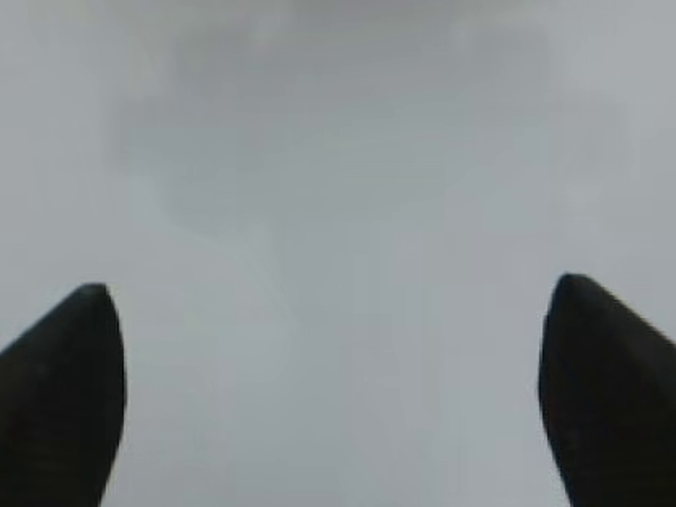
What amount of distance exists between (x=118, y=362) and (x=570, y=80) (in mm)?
171

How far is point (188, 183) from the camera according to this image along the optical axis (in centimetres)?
24.7

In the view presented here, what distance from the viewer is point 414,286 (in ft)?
0.815

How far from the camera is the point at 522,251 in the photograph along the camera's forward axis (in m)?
0.246

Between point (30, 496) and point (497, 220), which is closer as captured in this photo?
point (30, 496)

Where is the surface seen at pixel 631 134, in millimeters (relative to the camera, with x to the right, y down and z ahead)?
(89, -36, 240)

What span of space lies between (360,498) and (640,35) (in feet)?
0.543

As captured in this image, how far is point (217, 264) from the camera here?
250 mm

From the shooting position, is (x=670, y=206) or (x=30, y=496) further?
(x=670, y=206)

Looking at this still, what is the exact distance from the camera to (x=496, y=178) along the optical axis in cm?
24.3

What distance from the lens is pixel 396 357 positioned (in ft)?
0.825

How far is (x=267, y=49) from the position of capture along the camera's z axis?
24.2 cm

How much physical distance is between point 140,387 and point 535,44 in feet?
0.528

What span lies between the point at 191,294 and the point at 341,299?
0.047 meters

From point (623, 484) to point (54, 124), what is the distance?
20.5cm

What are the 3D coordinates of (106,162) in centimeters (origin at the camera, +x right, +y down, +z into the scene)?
(-7.2, -2.8, 24.8)

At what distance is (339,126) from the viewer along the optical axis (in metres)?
0.243

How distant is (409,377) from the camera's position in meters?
0.252

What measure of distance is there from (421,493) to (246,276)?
86 mm

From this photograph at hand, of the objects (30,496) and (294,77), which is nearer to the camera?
(30,496)

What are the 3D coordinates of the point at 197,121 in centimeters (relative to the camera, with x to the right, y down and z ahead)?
(-4.3, -4.1, 24.5)
